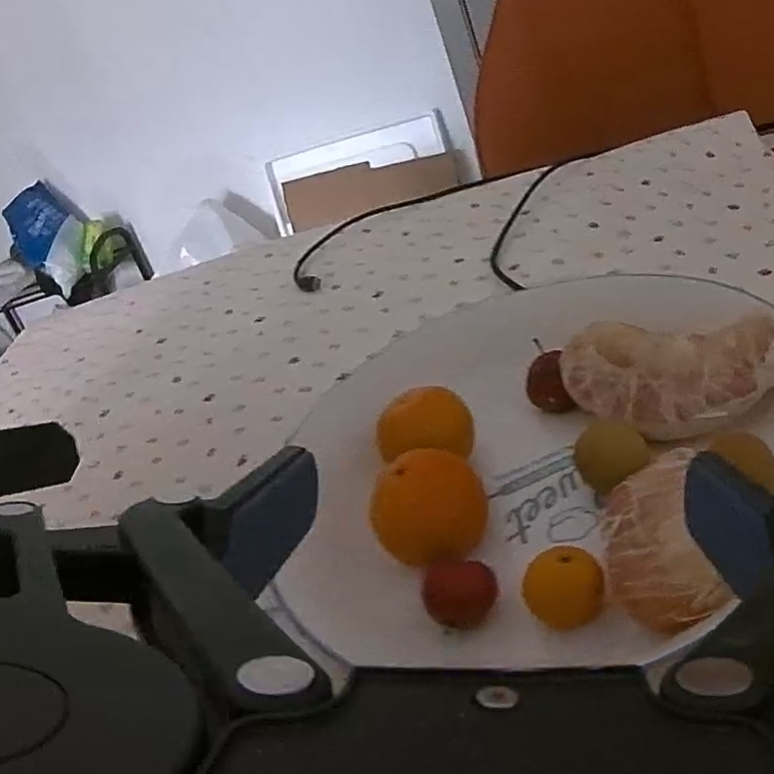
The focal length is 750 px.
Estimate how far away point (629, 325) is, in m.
0.291
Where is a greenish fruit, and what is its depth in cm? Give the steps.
Pixel: (613, 452)
Opposite edges: (580, 473), (636, 431)
Apparent size = sqrt((636 - 580)^2 + (473 - 431)^2) = 70 px
Actual size ≈ 2.5 cm
Depth = focal length * actual size / apparent size = 750 * 2.5 / 70 = 26.8 cm
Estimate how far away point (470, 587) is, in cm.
22.0
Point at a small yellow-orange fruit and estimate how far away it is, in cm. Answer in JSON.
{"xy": [561, 585], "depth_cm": 21.1}
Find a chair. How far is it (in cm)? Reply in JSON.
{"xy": [687, 20], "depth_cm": 73.0}
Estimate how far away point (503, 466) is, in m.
0.294
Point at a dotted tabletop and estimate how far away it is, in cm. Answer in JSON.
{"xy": [196, 361], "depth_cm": 46.7}
